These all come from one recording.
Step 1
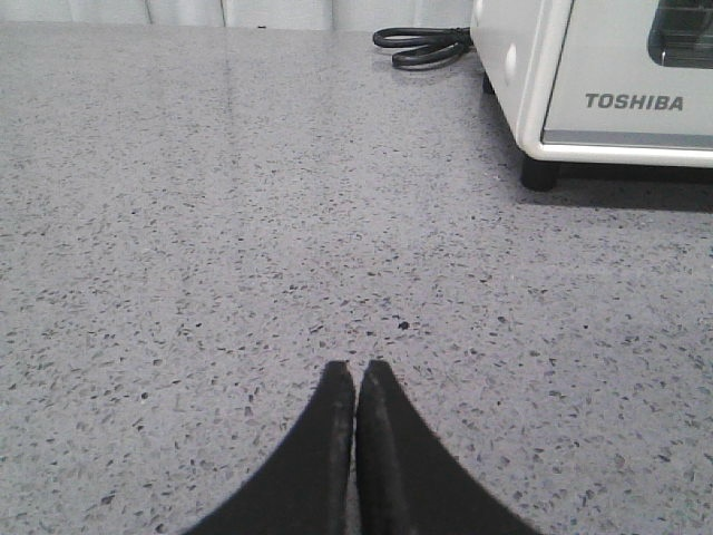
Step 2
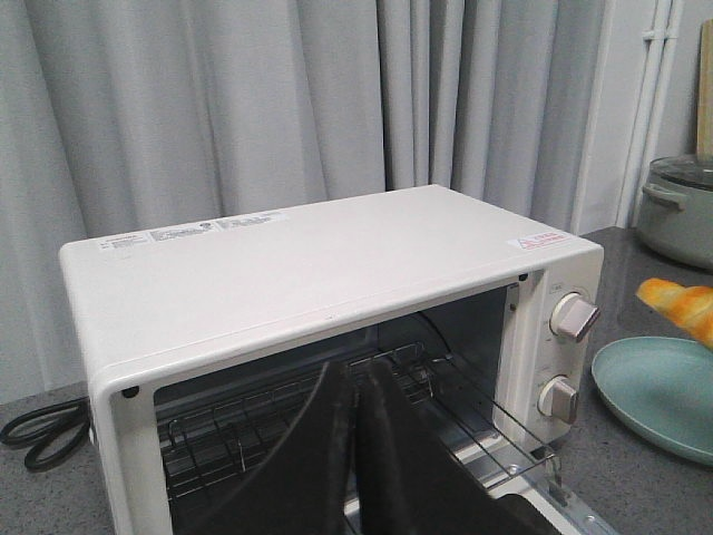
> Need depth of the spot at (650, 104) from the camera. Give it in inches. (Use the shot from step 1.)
~9.2 inches
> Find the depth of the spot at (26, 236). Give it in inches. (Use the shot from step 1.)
~9.6 inches
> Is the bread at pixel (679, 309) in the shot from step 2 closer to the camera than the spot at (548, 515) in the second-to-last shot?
No
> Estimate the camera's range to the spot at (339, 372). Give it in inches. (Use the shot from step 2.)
~4.1 inches
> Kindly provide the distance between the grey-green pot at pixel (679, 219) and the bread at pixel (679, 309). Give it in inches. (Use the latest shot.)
~19.7 inches
